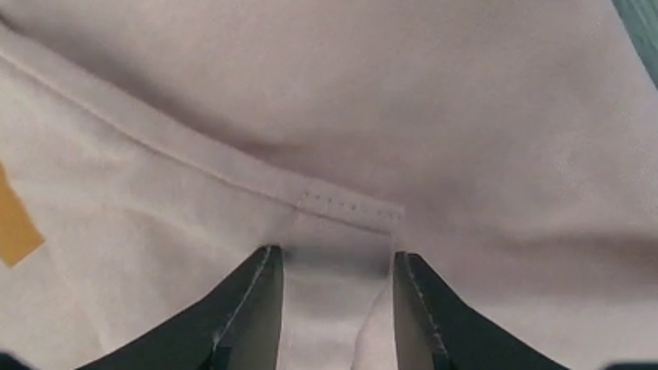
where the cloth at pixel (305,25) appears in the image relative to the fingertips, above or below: above
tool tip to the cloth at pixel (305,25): 6 centimeters
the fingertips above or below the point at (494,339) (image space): above
